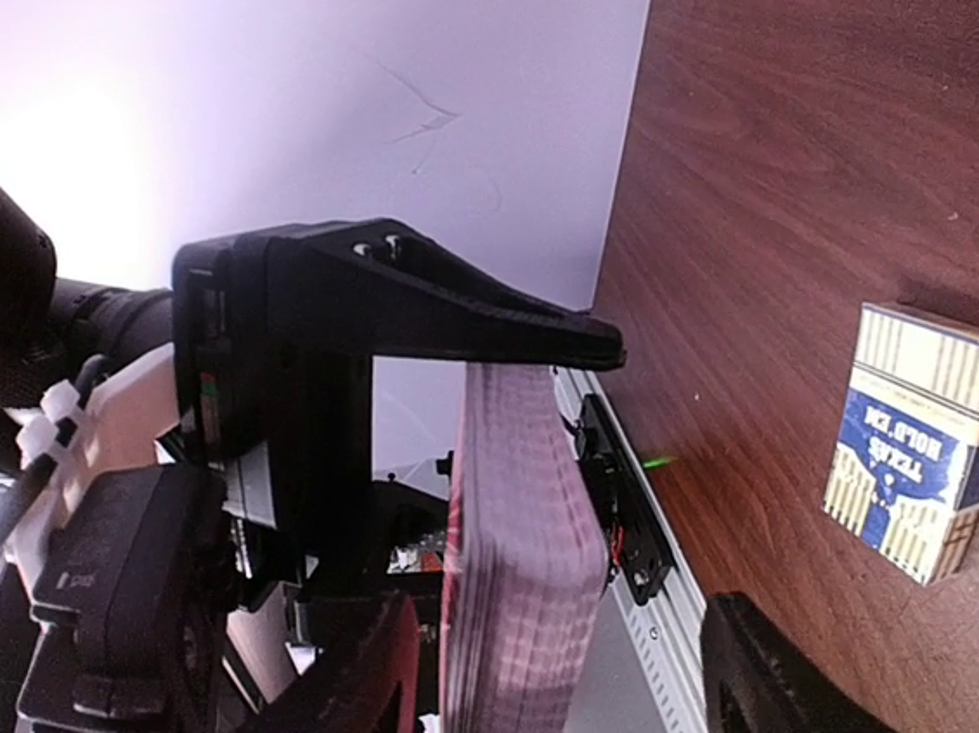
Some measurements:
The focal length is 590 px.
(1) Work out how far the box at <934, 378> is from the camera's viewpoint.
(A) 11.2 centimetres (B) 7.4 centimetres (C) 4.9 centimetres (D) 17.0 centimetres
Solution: D
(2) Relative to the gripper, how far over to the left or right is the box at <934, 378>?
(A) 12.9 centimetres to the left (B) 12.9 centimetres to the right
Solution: B
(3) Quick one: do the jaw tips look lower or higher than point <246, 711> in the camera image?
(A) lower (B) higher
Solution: B
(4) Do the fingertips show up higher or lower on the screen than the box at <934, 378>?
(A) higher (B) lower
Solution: B
